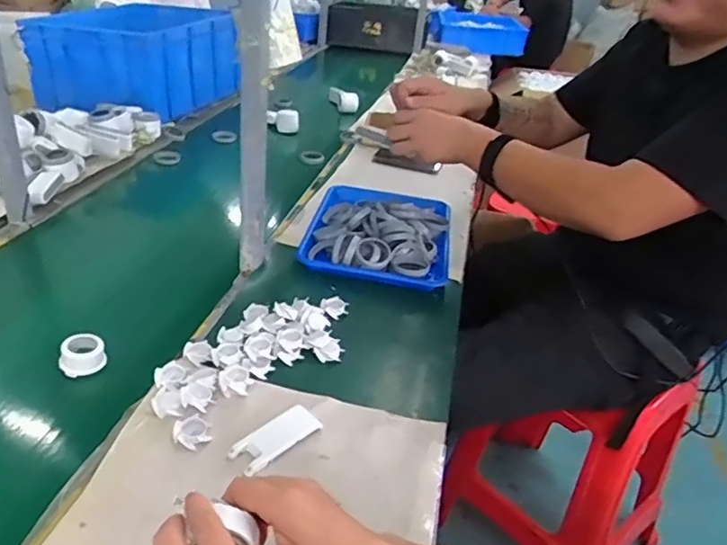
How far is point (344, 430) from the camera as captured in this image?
0.65m

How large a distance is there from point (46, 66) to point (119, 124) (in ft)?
1.13

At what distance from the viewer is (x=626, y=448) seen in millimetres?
1059

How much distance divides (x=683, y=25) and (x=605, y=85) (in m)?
0.17

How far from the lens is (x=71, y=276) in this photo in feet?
3.60

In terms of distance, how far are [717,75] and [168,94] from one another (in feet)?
3.84

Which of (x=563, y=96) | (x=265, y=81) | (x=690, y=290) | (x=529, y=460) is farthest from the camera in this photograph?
(x=529, y=460)

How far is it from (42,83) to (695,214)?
148.6 cm

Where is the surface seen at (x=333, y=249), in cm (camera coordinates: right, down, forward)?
(-5.1, -3.8, 96.7)

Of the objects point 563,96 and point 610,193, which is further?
point 563,96

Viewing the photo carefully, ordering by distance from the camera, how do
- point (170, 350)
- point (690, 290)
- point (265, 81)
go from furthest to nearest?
1. point (170, 350)
2. point (690, 290)
3. point (265, 81)

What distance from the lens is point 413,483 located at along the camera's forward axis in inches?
23.80

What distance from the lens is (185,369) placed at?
693 millimetres

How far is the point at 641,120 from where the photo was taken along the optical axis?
1017 millimetres

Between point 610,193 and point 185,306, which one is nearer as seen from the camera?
point 610,193

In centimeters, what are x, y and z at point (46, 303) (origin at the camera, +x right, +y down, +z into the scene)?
(-57.7, 5.7, 102.4)

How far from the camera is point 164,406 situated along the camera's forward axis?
639 mm

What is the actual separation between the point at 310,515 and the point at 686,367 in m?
0.81

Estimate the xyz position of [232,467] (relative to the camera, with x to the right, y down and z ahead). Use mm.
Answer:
(-137, 203, 599)

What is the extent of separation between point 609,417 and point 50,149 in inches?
45.31

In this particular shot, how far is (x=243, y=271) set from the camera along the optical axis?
0.91 m

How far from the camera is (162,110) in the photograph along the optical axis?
4.760 feet
